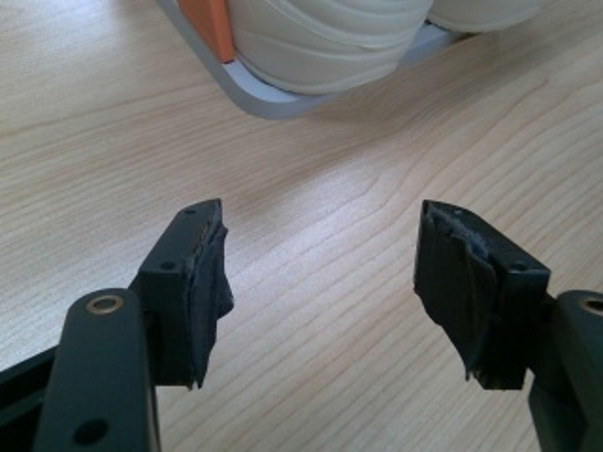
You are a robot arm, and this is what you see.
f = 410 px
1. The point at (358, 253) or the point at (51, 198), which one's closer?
point at (51, 198)
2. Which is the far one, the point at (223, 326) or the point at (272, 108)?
point at (272, 108)
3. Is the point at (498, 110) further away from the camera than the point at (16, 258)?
yes
